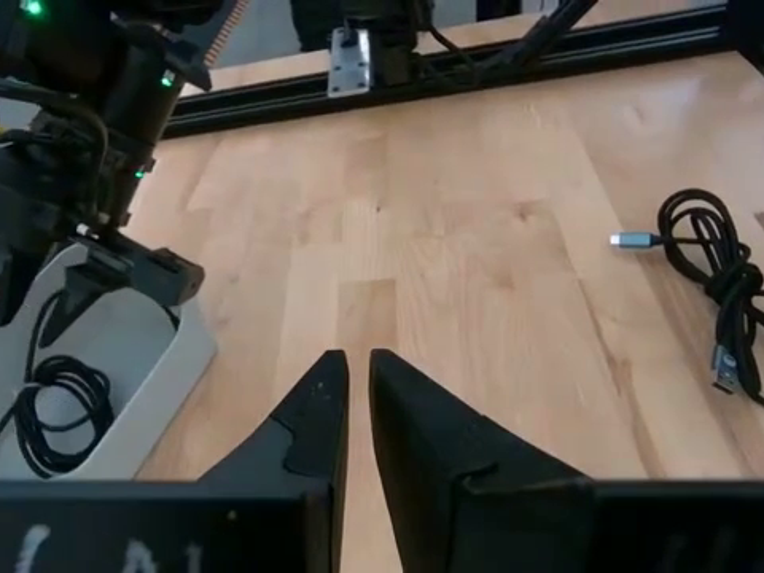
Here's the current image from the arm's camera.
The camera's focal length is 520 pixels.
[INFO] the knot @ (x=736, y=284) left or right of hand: Right
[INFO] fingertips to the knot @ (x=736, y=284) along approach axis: 21.8 cm
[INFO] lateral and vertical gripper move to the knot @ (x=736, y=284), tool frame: 26.6 cm to the right, 5.3 cm down
